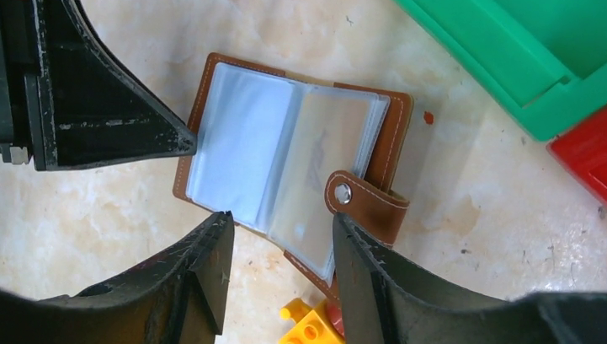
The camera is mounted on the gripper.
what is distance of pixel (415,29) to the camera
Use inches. 7.8
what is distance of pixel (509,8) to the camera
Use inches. 7.0
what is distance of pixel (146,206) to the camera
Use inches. 10.9
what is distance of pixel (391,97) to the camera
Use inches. 6.5
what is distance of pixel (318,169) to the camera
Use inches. 7.7
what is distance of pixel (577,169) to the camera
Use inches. 5.6
